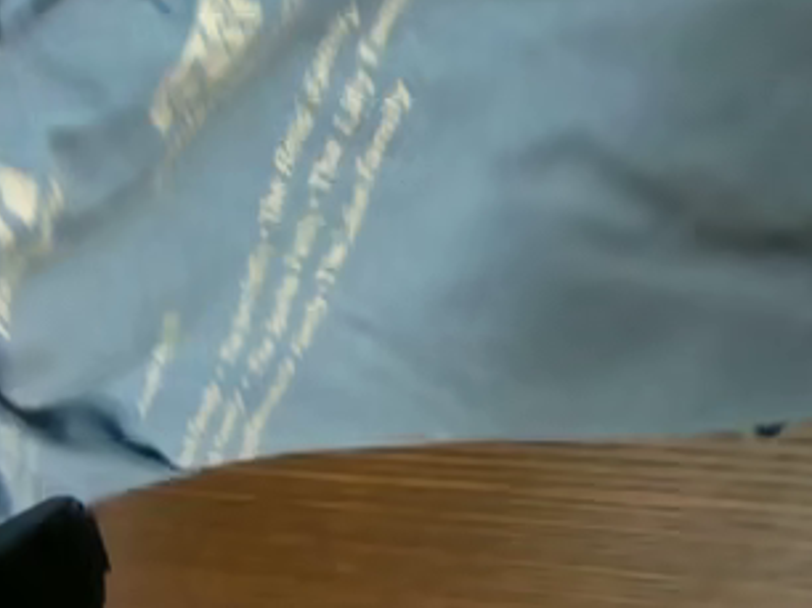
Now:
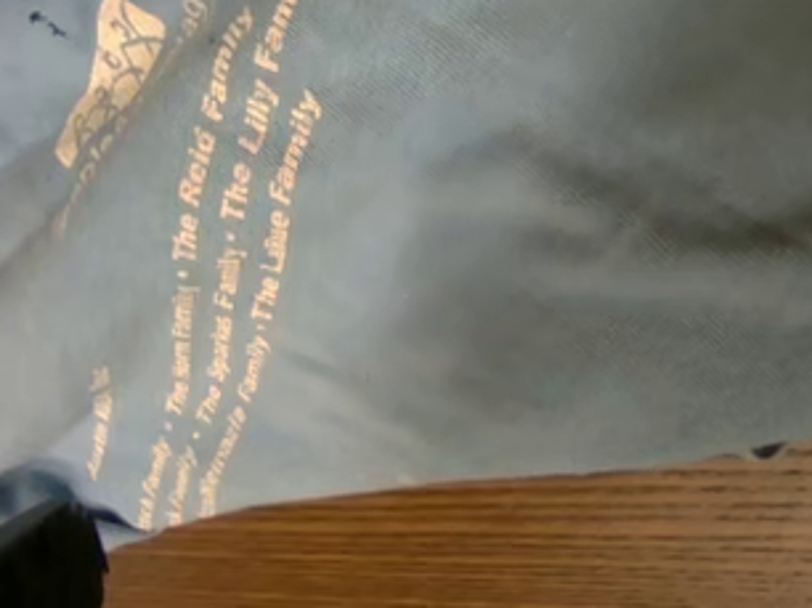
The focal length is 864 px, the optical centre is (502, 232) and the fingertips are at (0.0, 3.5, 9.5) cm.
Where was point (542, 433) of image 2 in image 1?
[568, 400]
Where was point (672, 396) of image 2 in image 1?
[692, 375]
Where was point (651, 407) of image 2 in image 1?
[671, 383]
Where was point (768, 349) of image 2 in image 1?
[782, 339]
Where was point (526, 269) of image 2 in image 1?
[575, 255]
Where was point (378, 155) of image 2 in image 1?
[457, 144]
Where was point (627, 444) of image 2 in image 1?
[646, 415]
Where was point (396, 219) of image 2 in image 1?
[465, 201]
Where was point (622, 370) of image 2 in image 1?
[649, 349]
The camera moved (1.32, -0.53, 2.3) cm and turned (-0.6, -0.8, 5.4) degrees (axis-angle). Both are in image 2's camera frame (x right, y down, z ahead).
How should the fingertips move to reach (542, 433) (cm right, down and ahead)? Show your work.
Same point in image 1: (568, 400)
Lens distortion: small
Corrected for the turn = (568, 400) rotated by (0.6, 0.8, -5.4) degrees = (595, 383)
Disparity in x = 595 - 542 = 53 px
Pixels from centre = 595 - 502 = 93 px
Depth = (focal length * move right - pixels from centre * move ahead) / disparity = (864 * 1.32 - 93 * 2.3) / 53 = (1140.48 - 213.9) / 53 = 926.58 / 53 = 17.5 cm
Right of the camera = (x - centre x) * depth / focal length = (542 - 502) * 17.5 / 864 = 0.8 cm
Down from the camera = (y - centre y) * depth / focal length = (433 - 232) * 17.5 / 864 = 4.1 cm
From the fingertips = (right, down, depth) - fingertips = (0.8, 4.1, 17.5) - (0.0, 3.5, 9.5) = (0.8, 0.6, 8.0) cm
Would closing now pinch that exact spot? no
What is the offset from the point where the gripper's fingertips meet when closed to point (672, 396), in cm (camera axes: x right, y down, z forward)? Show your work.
Same point in image 1: (692, 375)
Lens distortion: small
Corrected for the turn = (692, 375) rotated by (0.6, 0.8, -5.4) degrees = (717, 347)
Disparity in y = 347 - 396 = -49 px
Pixels from centre = 347 - 232 = 115 px
Depth = (focal length * move down - pixels from centre * move ahead) / disparity = (864 * (-0.53) - 115 * 2.3) / (-49) = (-457.92 - 264.5) / (-49) = -722.42 / (-49) = 14.7 cm
Right of the camera = (x - centre x) * depth / focal length = (672 - 502) * 14.7 / 864 = 2.9 cm
Down from the camera = (y - centre y) * depth / focal length = (396 - 232) * 14.7 / 864 = 2.8 cm
From the fingertips = (right, down, depth) - fingertips = (2.9, 2.8, 14.7) - (0.0, 3.5, 9.5) = (2.9, -0.7, 5.2) cm
Would closing now pinch that exact spot? no
